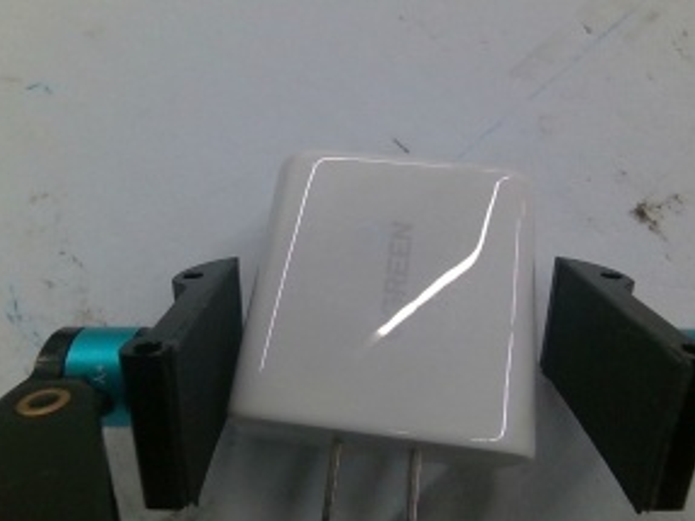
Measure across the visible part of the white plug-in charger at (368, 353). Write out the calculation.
Actual span ≈ 4.1 cm
Edges: (244, 341), (533, 369)
Span in pixels = √((533 - 244)² + (369 - 341)²) = 290 px
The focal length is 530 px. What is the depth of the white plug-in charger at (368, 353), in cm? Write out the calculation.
Distance from the camera = focal length · actual span / span in pixels = 530 · 4.1 / 290 = 7.5 cm
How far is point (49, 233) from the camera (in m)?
0.118
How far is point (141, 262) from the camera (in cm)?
11.5
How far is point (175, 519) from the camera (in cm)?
9.5
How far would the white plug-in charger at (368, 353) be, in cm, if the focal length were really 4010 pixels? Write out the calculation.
Distance from the camera = focal length · actual span / span in pixels = 4010 · 4.1 / 290 = 56.7 cm
